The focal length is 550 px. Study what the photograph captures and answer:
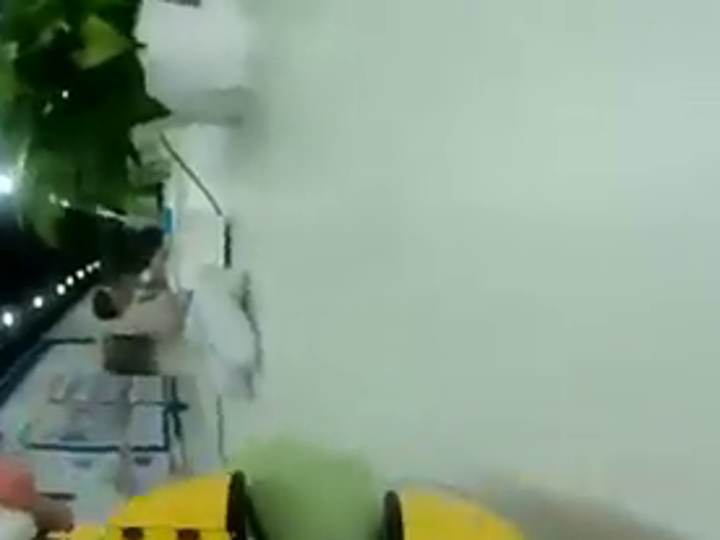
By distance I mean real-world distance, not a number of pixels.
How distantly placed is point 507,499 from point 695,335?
0.080m

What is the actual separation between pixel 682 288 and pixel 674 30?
0.169 ft

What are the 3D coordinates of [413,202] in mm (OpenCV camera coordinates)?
(20, -25, 207)

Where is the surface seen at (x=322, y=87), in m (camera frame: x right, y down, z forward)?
(-0.023, -0.110, 0.321)

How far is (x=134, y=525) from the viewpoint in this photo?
0.274 ft

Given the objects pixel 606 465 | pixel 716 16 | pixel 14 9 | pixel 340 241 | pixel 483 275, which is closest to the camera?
pixel 716 16

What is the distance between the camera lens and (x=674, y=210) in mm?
95

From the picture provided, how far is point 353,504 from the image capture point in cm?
11.6

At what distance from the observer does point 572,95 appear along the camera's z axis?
12.2 cm

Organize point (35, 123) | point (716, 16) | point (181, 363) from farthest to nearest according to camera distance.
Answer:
point (181, 363) → point (35, 123) → point (716, 16)

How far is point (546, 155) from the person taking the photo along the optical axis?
133 mm

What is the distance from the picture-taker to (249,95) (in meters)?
0.581

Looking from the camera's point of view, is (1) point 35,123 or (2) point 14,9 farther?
(1) point 35,123

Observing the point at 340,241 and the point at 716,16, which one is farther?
the point at 340,241

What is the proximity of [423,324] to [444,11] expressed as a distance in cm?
11.3

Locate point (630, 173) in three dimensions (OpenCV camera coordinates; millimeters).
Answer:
(58, -20, 106)

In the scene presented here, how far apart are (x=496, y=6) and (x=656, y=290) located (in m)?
0.099

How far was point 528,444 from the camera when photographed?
139 mm

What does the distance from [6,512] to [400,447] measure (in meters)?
0.149

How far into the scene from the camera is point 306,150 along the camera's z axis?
35.5 cm

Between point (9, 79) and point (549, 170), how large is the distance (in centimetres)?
49.3

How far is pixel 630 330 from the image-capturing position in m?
0.107

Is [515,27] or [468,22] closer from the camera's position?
[515,27]
